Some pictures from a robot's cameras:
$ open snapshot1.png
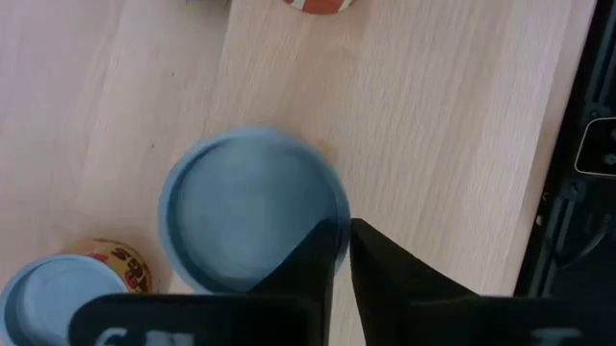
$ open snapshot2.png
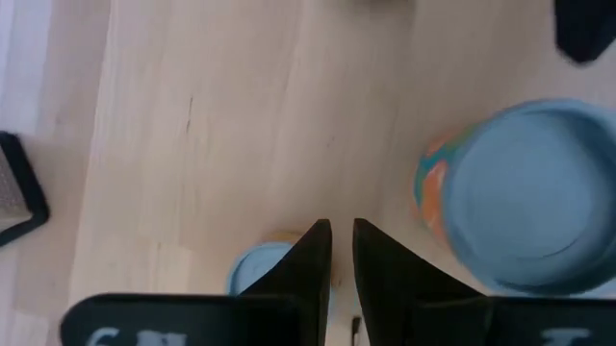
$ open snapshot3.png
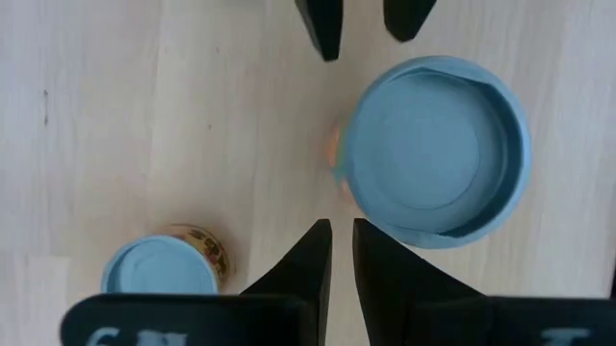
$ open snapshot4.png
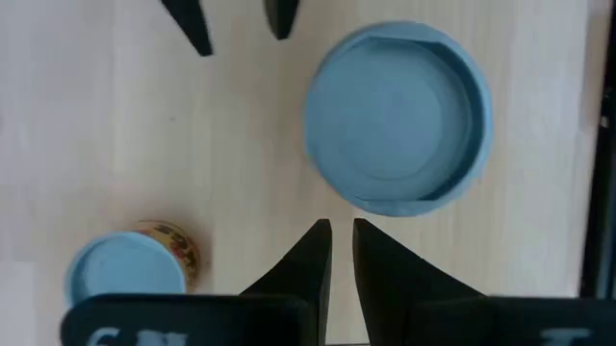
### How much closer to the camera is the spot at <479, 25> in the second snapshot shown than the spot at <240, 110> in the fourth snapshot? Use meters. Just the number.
0.050

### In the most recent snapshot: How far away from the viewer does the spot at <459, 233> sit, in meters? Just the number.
0.167

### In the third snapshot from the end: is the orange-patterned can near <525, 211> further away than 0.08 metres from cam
Yes

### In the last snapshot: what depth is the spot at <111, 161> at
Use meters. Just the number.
0.195

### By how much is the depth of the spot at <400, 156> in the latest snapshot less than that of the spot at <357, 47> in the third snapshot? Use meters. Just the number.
0.045

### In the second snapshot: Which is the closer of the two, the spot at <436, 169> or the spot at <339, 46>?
spot at <436, 169>

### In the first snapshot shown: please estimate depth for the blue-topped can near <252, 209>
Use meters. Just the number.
0.113

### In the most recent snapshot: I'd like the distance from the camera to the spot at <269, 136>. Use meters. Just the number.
0.186

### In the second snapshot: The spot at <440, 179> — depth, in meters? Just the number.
0.104

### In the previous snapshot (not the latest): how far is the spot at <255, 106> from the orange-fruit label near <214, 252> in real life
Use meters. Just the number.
0.095

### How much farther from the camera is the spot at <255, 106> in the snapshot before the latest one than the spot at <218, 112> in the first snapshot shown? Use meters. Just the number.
0.044

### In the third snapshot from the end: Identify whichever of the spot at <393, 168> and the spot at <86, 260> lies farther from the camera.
spot at <86, 260>

